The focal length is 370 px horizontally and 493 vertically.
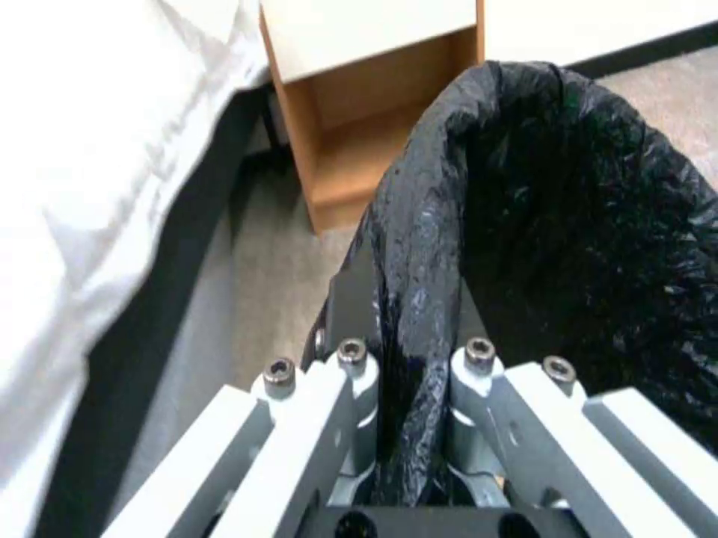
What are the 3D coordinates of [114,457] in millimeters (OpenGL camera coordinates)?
(-222, -130, -330)

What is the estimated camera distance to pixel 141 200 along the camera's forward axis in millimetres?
329

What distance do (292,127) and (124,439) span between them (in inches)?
20.73

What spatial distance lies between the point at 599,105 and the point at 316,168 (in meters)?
0.77

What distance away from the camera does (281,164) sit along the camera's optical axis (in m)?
1.10

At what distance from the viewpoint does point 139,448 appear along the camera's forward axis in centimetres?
36.5

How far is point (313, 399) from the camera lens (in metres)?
0.08

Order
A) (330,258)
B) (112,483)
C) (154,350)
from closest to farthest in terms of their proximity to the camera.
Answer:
(112,483) → (154,350) → (330,258)

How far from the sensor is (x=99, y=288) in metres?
0.27

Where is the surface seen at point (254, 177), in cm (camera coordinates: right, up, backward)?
(-31.0, 20.4, -110.4)

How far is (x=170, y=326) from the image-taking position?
17.16 inches

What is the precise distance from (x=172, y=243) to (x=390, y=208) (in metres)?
0.40

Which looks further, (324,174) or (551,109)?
(324,174)

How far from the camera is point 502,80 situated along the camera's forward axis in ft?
0.51

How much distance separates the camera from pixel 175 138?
1.276 ft

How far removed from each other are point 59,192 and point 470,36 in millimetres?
693

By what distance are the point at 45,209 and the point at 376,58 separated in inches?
34.07

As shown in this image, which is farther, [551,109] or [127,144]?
[127,144]

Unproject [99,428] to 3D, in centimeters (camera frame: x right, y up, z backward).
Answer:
(-22.4, -10.5, -31.4)

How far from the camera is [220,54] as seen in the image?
0.48 meters

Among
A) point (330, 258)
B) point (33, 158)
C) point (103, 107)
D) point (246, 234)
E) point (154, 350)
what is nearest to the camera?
point (33, 158)

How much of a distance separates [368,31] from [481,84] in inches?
22.46
